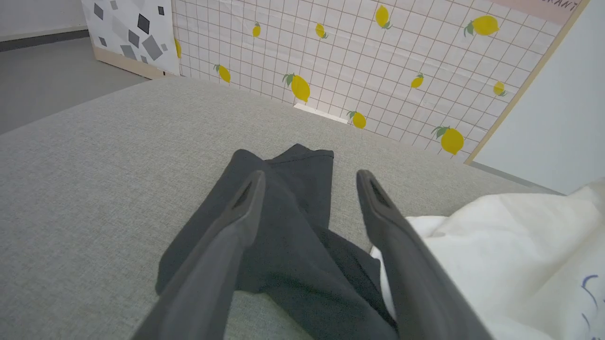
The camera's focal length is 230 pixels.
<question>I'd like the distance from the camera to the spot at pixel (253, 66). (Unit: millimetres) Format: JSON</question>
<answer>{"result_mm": 898}</answer>
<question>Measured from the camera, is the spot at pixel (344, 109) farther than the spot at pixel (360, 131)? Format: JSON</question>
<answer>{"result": true}</answer>
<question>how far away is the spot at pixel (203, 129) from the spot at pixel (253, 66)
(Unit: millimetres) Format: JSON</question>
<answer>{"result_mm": 683}</answer>
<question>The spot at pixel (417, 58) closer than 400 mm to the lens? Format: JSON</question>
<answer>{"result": false}</answer>
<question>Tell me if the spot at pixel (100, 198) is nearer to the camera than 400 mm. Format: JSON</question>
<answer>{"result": true}</answer>
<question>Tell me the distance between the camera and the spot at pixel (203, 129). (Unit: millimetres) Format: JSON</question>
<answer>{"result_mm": 299}</answer>
